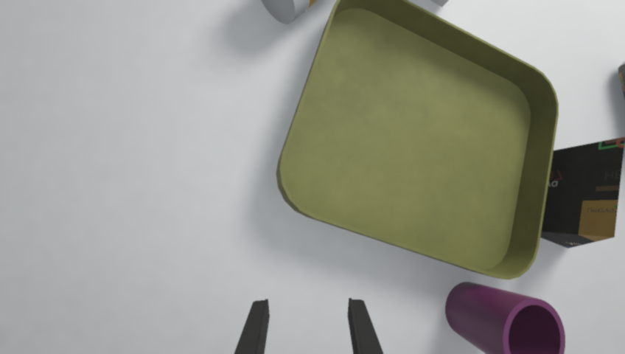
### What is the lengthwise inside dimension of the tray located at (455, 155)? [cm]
23.3

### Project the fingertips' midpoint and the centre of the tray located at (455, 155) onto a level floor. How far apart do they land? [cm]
16.7

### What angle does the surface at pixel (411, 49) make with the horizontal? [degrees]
0

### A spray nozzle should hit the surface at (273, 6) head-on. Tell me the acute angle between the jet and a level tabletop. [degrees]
0

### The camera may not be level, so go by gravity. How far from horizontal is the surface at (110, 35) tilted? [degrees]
0

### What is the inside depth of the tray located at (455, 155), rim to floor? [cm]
2.5

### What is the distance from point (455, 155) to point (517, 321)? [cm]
14.6

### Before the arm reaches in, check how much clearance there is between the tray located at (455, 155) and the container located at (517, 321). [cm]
0.8

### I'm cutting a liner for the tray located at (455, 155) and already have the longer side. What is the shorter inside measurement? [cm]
19.8

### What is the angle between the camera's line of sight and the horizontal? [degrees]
75

